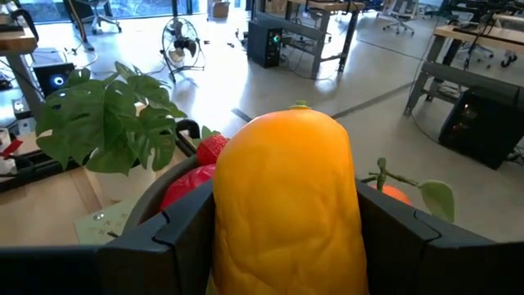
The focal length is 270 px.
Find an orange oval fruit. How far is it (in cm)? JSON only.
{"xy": [286, 188], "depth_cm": 7.6}
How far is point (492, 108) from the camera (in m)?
1.978
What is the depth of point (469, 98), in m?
2.083
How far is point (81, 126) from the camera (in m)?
0.319
